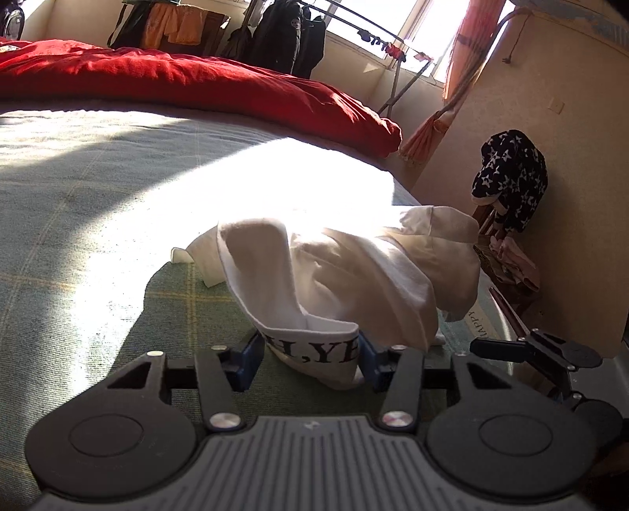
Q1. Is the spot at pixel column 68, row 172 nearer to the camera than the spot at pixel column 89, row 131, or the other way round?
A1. the spot at pixel column 68, row 172

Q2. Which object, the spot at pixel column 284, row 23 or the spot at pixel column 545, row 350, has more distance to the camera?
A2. the spot at pixel column 284, row 23

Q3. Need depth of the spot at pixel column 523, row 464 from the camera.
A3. 0.037 m

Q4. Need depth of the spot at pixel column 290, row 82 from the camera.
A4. 0.803 m

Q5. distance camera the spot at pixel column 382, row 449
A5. 0.050 m

